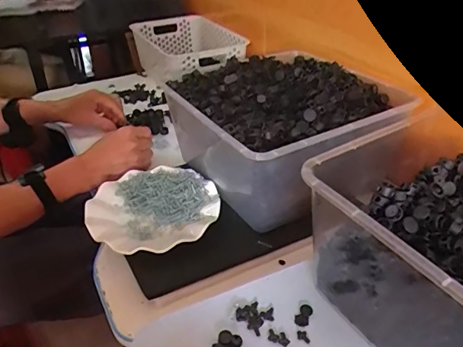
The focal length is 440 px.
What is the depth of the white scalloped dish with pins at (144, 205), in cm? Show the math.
Endpoints: (84, 212), (220, 207)
Physical size ≈ 19.2 cm
Size in the image = √((220 − 84)² + (212 − 207)²) = 136 px
Depth = focal length × physical size ÷ size in the image = 440 × 19.2 ÷ 136 = 62.1 cm
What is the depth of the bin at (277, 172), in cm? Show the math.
Endpoints: (169, 113), (418, 102)
Physical size ≈ 39.1 cm
Size in the image = √((418 − 169)² + (113 − 102)²) = 249 px
Depth = focal length × physical size ÷ size in the image = 440 × 39.1 ÷ 249 = 69.1 cm
